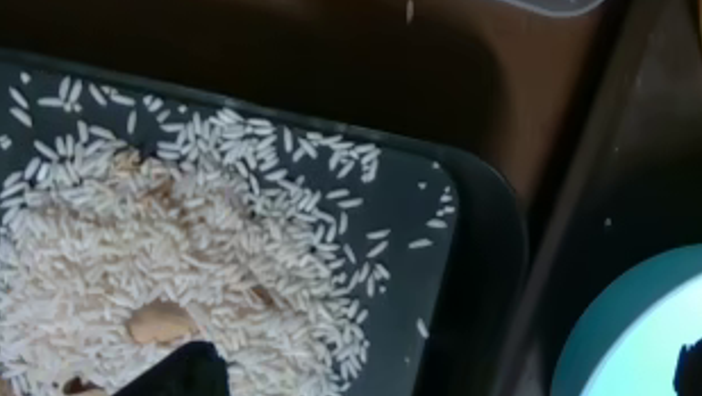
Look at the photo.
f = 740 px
Judging by eye, point (469, 23) is 21 cm from the camera.
The camera's distance to point (453, 203) comes out to 22 cm.
From where the picture was taken, point (23, 64) is about 20 cm away.
Between point (485, 363) and point (23, 64), the distance is 15 cm.
Judging by eye, point (82, 21) is 21 cm from the camera.
Judging by eye, point (98, 205) is 21 cm from the camera.
The range from the camera to point (371, 315) is 22 cm.
Seen from the camera, point (485, 363) lies at a depth of 22 cm.
